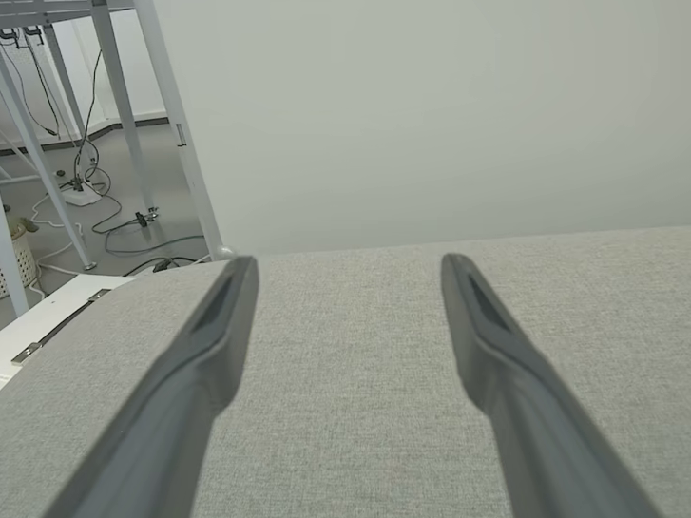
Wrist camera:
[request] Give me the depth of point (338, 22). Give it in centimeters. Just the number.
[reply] 57.2
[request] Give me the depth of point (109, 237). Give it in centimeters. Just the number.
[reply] 155.3
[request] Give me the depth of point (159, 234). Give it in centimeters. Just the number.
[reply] 151.1
